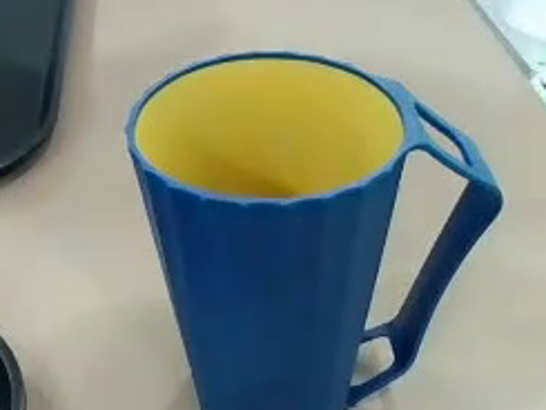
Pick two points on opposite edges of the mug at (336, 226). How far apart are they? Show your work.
Real size ≈ 10.0 cm
Edges: (165, 274), (496, 183)
Size in pixels = sqrt((496 - 165)^2 + (274 - 183)^2) = 343 px
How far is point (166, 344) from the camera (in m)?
0.312
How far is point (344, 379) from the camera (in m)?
0.262
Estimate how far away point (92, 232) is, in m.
0.362
